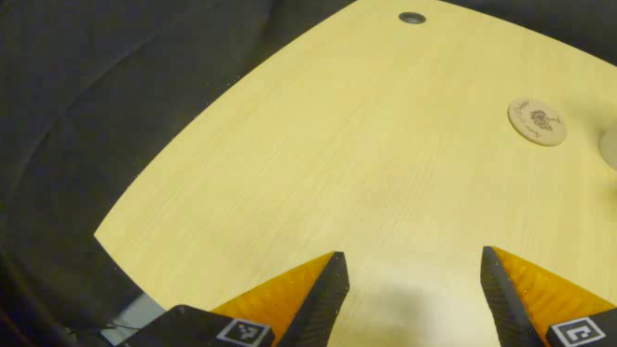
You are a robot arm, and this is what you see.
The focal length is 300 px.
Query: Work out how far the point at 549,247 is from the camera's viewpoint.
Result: 242 mm
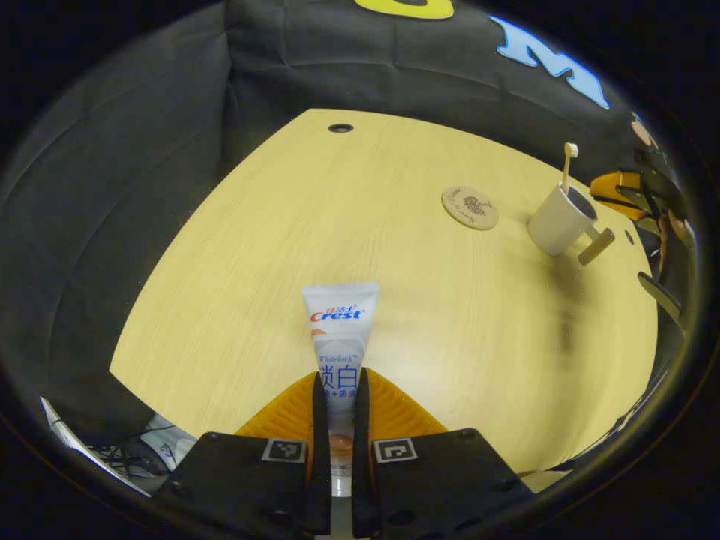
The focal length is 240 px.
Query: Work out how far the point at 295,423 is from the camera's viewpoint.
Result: 78 mm
